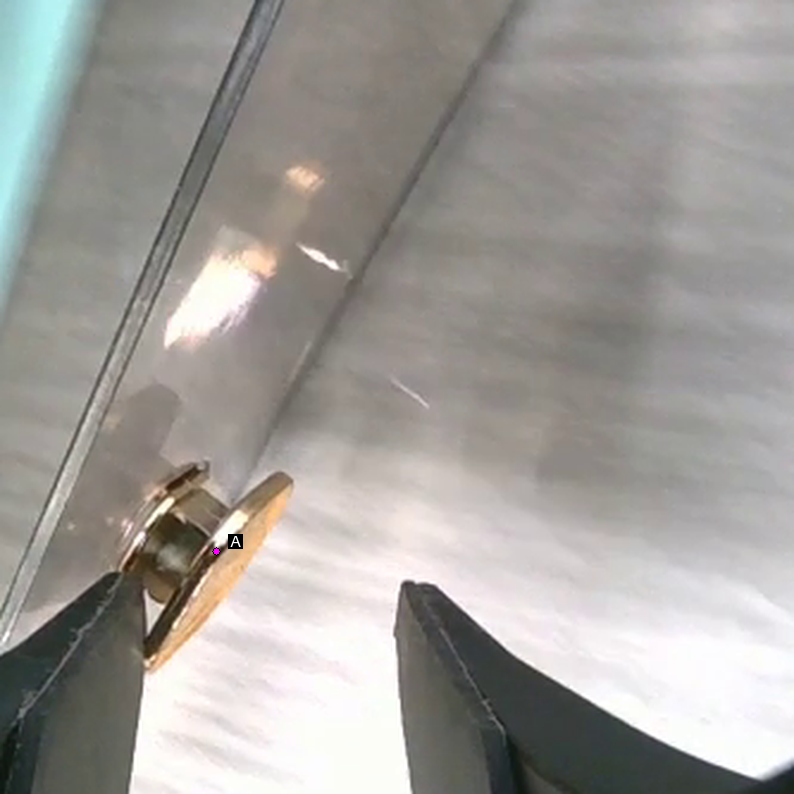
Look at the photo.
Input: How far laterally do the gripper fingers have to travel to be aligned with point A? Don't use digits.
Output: left one centimetre
